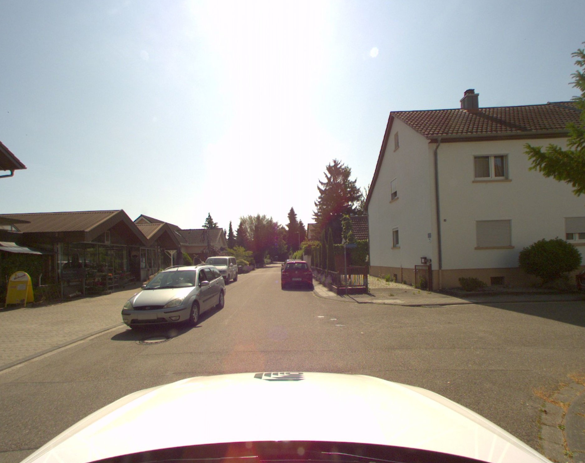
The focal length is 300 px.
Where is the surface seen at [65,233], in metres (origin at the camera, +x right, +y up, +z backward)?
(-11.05, -0.08, -14.03)

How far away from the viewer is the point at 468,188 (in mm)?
13585

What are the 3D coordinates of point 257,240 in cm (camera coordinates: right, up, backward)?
(-739, -193, -6232)

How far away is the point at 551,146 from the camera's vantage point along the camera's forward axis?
3.73m

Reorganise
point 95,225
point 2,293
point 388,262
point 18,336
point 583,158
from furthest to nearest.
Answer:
point 388,262
point 95,225
point 2,293
point 18,336
point 583,158

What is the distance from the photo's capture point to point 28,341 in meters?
6.15

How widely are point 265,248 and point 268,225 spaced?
5293mm

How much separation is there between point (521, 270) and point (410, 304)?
6.51 meters

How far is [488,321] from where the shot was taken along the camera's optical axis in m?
7.07

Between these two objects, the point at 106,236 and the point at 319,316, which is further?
the point at 106,236

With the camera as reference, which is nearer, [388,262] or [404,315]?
[404,315]

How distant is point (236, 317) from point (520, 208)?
12.8 metres

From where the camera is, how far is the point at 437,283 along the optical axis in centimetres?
1314

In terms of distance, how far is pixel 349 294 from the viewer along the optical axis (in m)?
12.7

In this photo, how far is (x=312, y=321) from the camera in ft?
24.2

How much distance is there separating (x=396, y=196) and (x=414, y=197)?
2.94m

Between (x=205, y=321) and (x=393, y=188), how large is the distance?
13.9 m

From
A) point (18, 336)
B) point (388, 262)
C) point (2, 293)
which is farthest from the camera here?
point (388, 262)

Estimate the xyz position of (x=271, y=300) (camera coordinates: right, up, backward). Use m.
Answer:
(-0.85, -2.62, -11.37)

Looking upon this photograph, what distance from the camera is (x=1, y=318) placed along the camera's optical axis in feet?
28.7

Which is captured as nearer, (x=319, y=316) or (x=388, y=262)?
(x=319, y=316)

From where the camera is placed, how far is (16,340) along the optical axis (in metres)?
6.27

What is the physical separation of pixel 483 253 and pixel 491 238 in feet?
2.43
